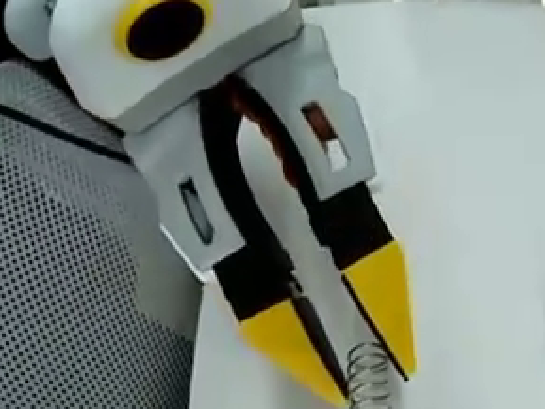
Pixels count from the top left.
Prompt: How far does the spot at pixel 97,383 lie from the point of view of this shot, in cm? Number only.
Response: 18.3

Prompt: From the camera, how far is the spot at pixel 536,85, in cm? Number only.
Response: 27.0

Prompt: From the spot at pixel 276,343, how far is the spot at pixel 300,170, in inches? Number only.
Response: 2.4

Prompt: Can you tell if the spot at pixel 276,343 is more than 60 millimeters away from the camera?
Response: yes

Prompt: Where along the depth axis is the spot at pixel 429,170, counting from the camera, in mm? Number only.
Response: 243

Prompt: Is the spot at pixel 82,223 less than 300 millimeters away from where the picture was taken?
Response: yes

